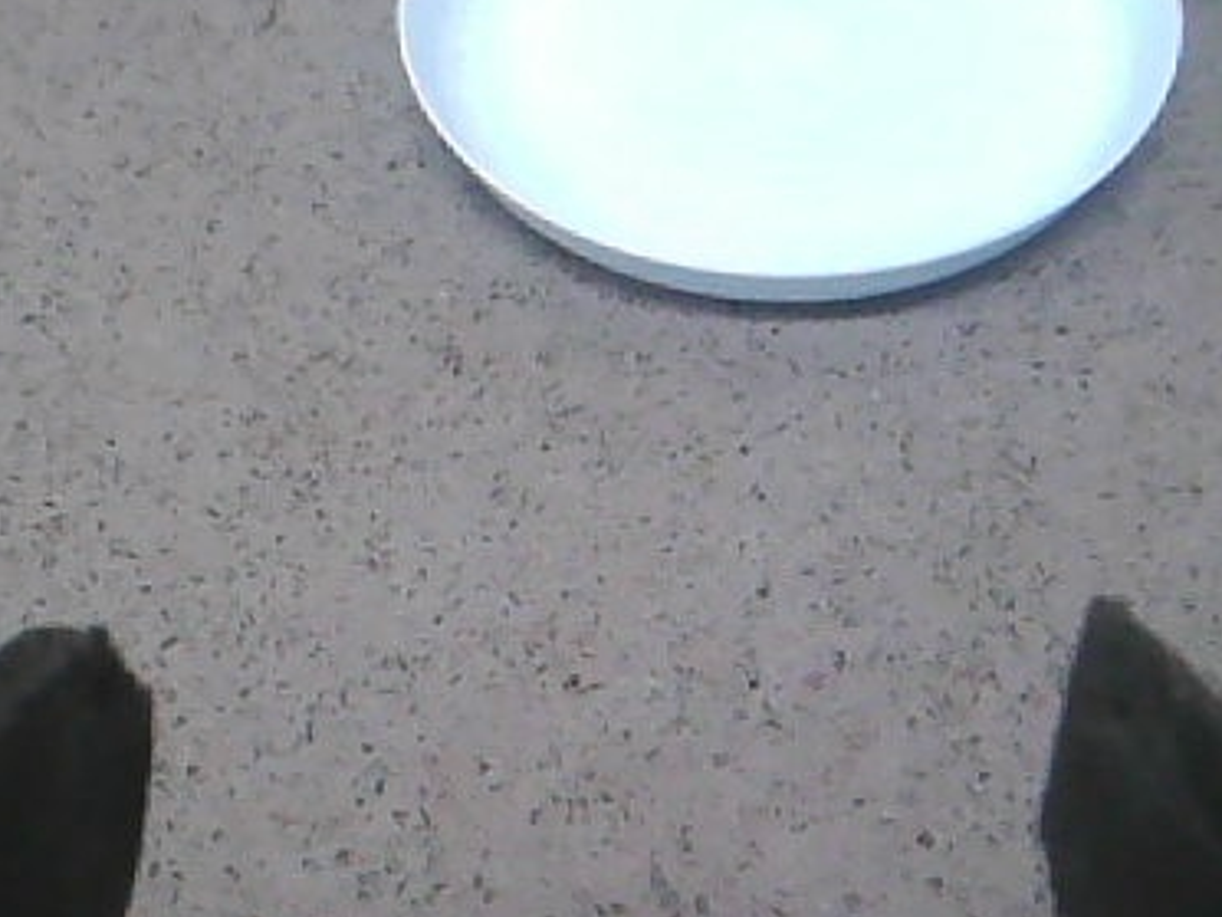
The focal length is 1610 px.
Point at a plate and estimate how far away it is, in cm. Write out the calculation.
Location: (776, 31)
Edges: (402, 34), (1180, 34)
Apparent size = 1180 - 402 = 778 px
True size ≈ 18.1 cm
Distance = focal length · true size / apparent size = 1610 · 18.1 / 778 = 37.5 cm
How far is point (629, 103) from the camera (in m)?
0.393
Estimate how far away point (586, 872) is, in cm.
27.8
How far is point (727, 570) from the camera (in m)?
0.313
